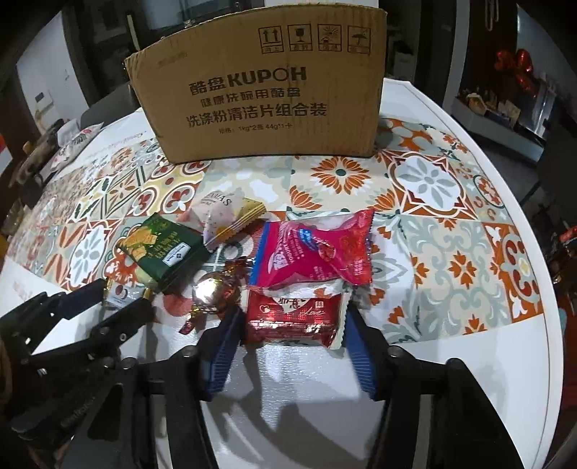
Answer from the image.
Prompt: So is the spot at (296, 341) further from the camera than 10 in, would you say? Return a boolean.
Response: False

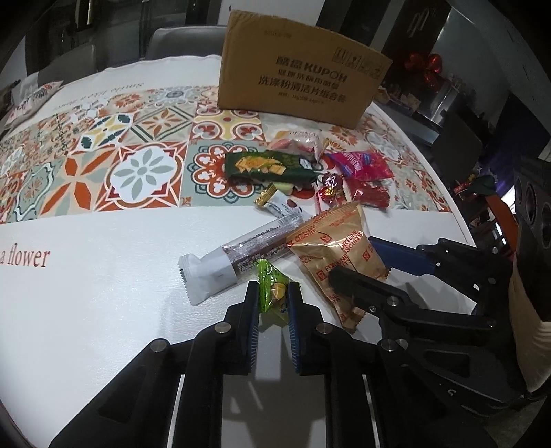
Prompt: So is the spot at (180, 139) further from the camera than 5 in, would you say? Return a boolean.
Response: True

